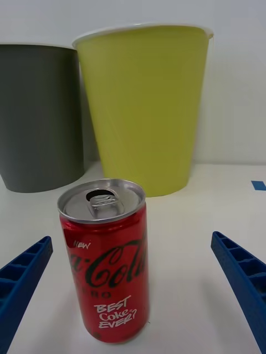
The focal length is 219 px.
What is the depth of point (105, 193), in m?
0.142
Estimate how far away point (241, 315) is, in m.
0.161
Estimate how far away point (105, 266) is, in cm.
11.8
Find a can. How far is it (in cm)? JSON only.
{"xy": [105, 260], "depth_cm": 11.6}
